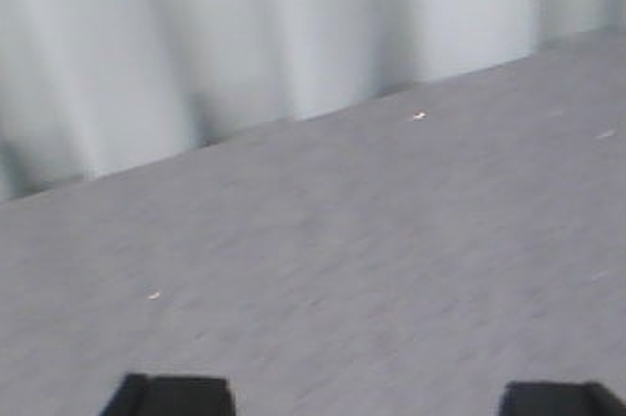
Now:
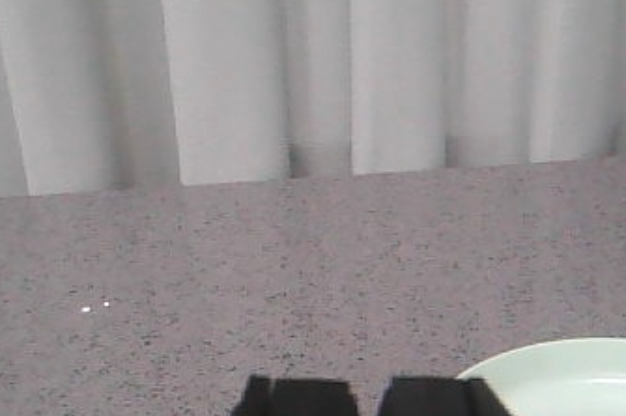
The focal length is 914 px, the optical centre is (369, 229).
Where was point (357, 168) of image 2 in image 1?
[92, 170]
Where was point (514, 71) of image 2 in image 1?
[257, 21]
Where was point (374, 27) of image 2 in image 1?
[66, 15]
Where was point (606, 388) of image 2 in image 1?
out of view
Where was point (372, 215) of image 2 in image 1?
[121, 258]
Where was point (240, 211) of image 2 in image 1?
out of view
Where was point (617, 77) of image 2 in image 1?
[378, 0]
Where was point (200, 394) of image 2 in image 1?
out of view
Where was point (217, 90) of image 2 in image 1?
out of view
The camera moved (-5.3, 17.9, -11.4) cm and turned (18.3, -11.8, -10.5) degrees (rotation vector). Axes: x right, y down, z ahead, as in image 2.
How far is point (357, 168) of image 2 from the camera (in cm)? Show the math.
In image 1: (92, 170)
Lens distortion: small
With the camera's turn undone = (92, 170) rotated by (-18.3, 11.8, 10.5) degrees = (273, 431)
Shift in y = 431 - 168 = 263 px
Pixels from centre = 431 - 229 = 202 px
Depth = (focal length × move down - pixels from centre × move ahead) / shift = (914 × 17.9 - 202 × (-11.4)) / 263 = (16360.6 - (-2302.8)) / 263 = 18663.4 / 263 = 71.0 cm
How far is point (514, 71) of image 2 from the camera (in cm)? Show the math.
In image 1: (257, 21)
Lens distortion: small
With the camera's turn undone = (257, 21) rotated by (-18.3, 11.8, 10.5) degrees = (459, 317)
Shift in y = 317 - 71 = 246 px
Pixels from centre = 317 - 229 = 88 px
Depth = (focal length × move down - pixels from centre × move ahead) / shift = (914 × 17.9 - 88 × (-11.4)) / 246 = (16360.6 - (-1003.2)) / 246 = 17363.8 / 246 = 70.6 cm
